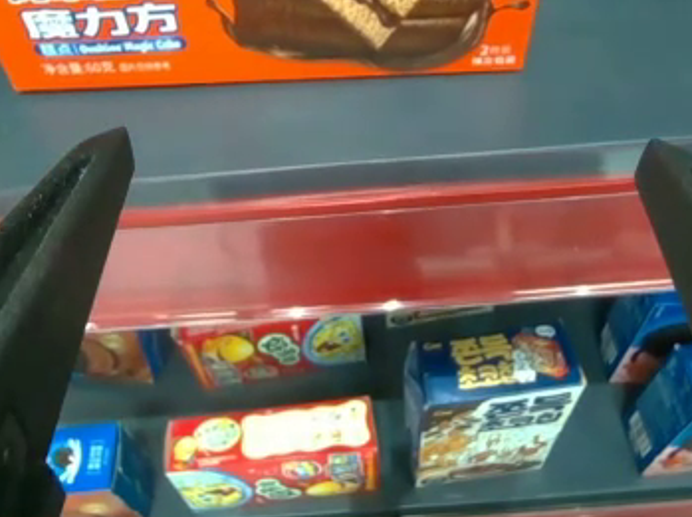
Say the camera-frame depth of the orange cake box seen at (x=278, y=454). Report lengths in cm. I'd say 42.3 centimetres.
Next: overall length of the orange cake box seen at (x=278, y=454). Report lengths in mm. 136 millimetres.
